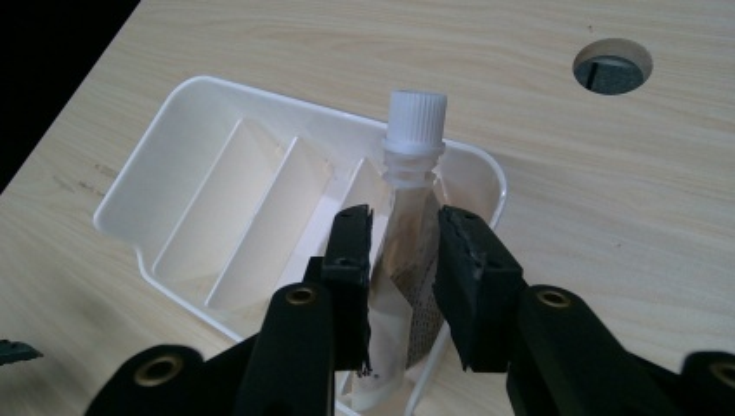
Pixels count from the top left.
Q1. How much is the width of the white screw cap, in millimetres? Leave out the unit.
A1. 13

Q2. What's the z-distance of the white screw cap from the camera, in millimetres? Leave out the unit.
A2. 88

